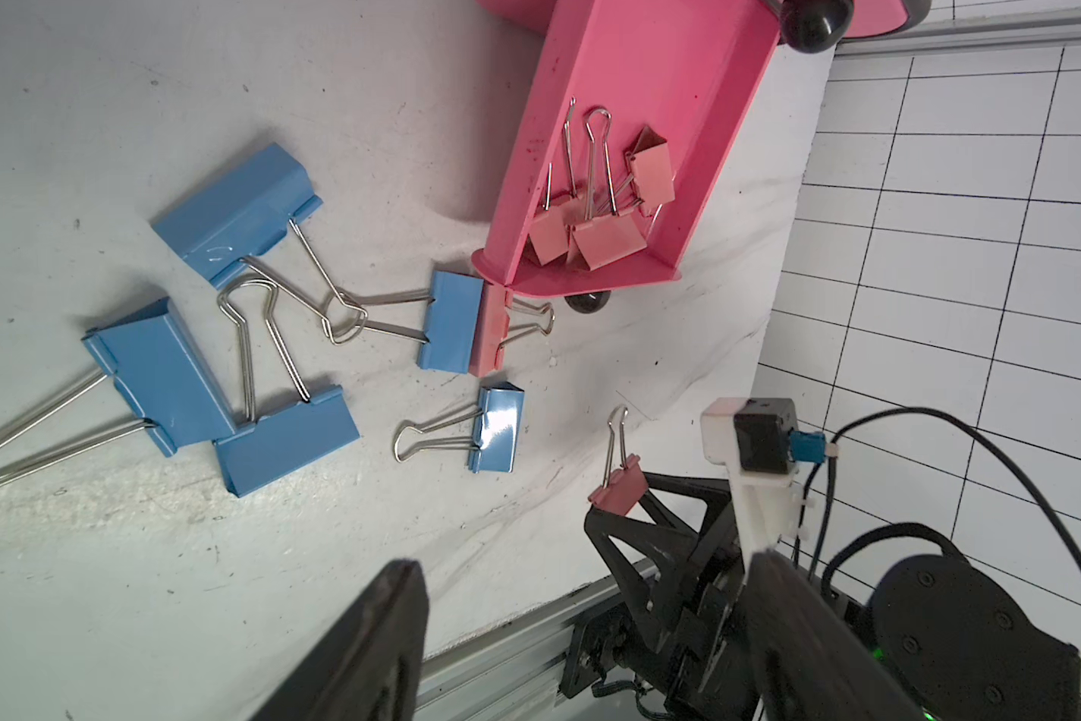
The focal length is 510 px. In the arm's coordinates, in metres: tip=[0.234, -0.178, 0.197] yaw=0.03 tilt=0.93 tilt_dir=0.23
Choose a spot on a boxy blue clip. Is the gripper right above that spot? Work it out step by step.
Boxy blue clip: pixel (224, 226)
Going straight down, the gripper lands at: (202, 335)
Gap right in the picture ≈ 0.010 m
Gap up in the picture ≈ 0.041 m
Picture right, in the arm's axes = (cos(yaw), sin(yaw)) = (cos(0.03), sin(0.03)) = (1.000, 0.030)
Picture up, in the arm's axes = (-sin(yaw), cos(yaw)) = (-0.030, 1.000)
Move = gap right × picture right + gap up × picture up = 0.010 × (1.000, 0.030) + 0.041 × (-0.030, 1.000) = (0.009, 0.041) m
Target = tip + move = (0.234, -0.178) + (0.009, 0.041) = (0.243, -0.137) m
Distance to move = √(0.009² + 0.041²) = 0.042 m
Lined up (within 0.02 m)? 0.042 ≥ 0.02, so no
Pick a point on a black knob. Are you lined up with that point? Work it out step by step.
Black knob: pixel (816, 14)
Going straight down, the gripper lands at: (202, 335)
Gap right in the picture ≈ 0.199 m
Gap up in the picture ≈ 0.115 m
Picture right, in the arm's axes = (cos(yaw), sin(yaw)) = (cos(0.03), sin(0.03)) = (1.000, 0.030)
Picture up, in the arm's axes = (-sin(yaw), cos(yaw)) = (-0.030, 1.000)
Move = gap right × picture right + gap up × picture up = 0.199 × (1.000, 0.030) + 0.115 × (-0.030, 1.000) = (0.196, 0.121) m
Target = tip + move = (0.234, -0.178) + (0.196, 0.121) = (0.430, -0.057) m
Distance to move = √(0.196² + 0.121²) = 0.230 m
Lined up (within 0.02 m)? 0.230 ≥ 0.02, so no
